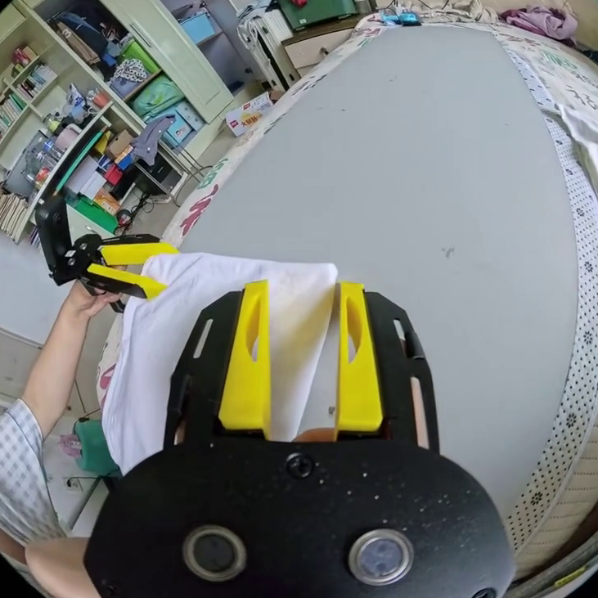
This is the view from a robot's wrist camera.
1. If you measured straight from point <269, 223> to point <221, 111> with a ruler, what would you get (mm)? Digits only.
2360
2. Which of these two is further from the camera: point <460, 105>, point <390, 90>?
point <390, 90>
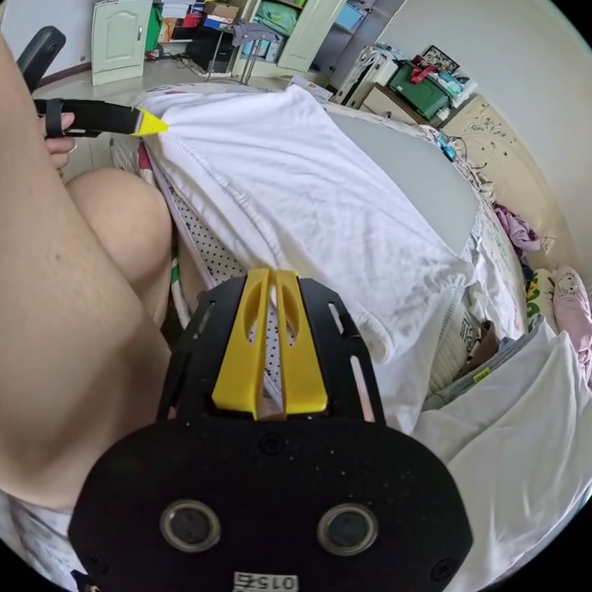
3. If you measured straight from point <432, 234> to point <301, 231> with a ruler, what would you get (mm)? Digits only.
316
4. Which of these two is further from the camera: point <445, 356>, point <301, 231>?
point <445, 356>
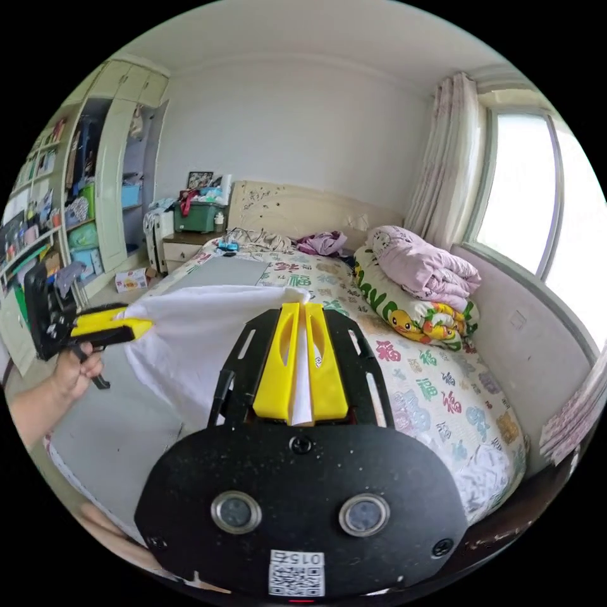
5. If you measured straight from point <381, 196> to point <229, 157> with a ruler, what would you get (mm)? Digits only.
1837
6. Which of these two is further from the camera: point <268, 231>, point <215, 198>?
point <268, 231>
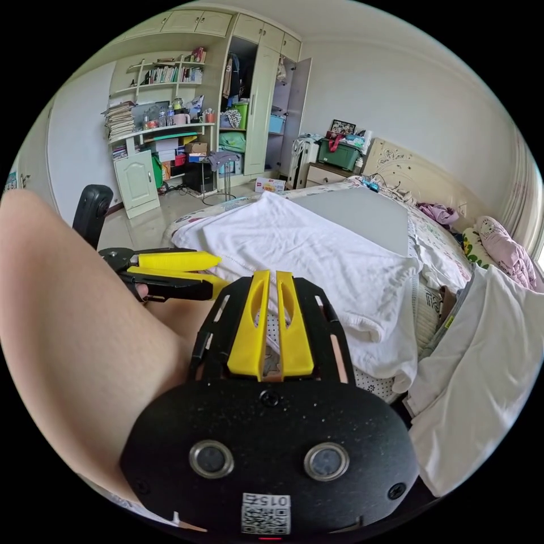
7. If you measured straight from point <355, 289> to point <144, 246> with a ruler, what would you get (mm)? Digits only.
1542
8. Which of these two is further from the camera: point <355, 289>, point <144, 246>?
point <144, 246>
